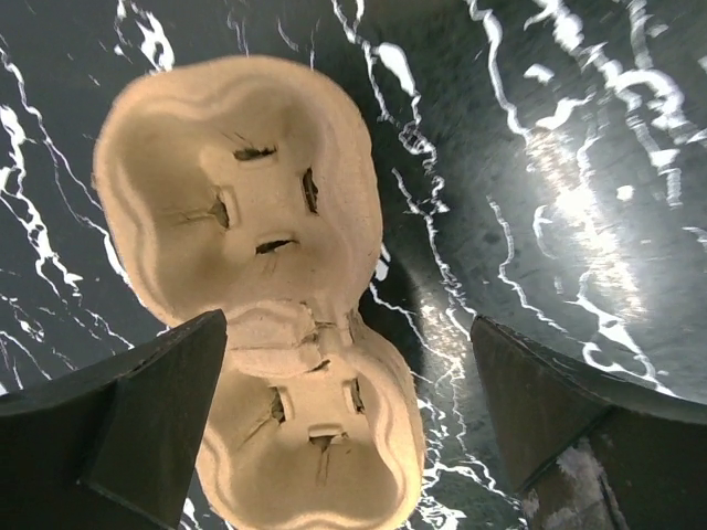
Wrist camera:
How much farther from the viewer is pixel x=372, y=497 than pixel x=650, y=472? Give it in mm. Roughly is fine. 141 mm.
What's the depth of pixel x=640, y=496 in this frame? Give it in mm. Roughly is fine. 66 mm.
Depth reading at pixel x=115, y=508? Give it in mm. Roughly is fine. 80 mm.
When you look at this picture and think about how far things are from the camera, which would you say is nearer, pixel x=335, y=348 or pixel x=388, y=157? Pixel x=335, y=348.
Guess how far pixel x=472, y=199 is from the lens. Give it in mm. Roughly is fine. 213 mm.
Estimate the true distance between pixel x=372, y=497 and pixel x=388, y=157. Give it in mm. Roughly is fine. 165 mm.
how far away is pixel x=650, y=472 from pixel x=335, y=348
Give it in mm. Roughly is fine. 115 mm.
